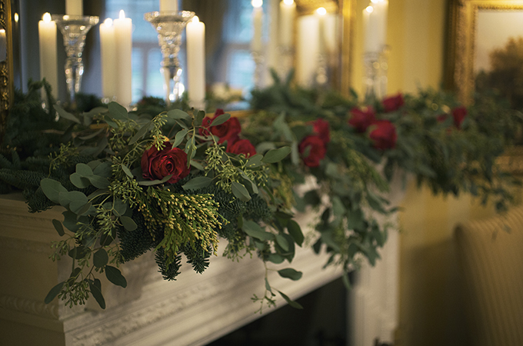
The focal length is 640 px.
Input: How long is the white pillar candle located at (124, 58) at its longest point? Answer in a sentence.
Output: The longest visible dimension of the white pillar candle located at (124, 58) is 0.182 m.
Input: Let me know the depth of the white pillar candle located at (124, 58). Answer in a sentence.
Output: The white pillar candle located at (124, 58) sits 1.220 m from the camera.
Input: Please tell me whether the crystal candlestick holder located at (170, 48) or the eucalyptus leaf located at (276, 154) is farther from the camera. Answer in a sentence.
Output: Between the crystal candlestick holder located at (170, 48) and the eucalyptus leaf located at (276, 154), the more distant from the lens is the crystal candlestick holder.
Input: How much distance separates the camera from the red rose located at (164, 164)? Answer in a sentence.
Output: The photo places the red rose located at (164, 164) at a depth of 0.873 m.
Input: Need depth of the dark green leaf located at (154, 181) from the camera. Answer in a sentence.
Output: From the lens, the dark green leaf located at (154, 181) is about 0.869 m away.
Input: How broad is the red rose located at (164, 164)? Answer in a sentence.
Output: Width-wise, the red rose located at (164, 164) comes in at 0.062 m.
Input: Let me know the length of the eucalyptus leaf located at (276, 154). Answer in a sentence.
Output: Measured along its longest side, the eucalyptus leaf located at (276, 154) is about 0.047 m.
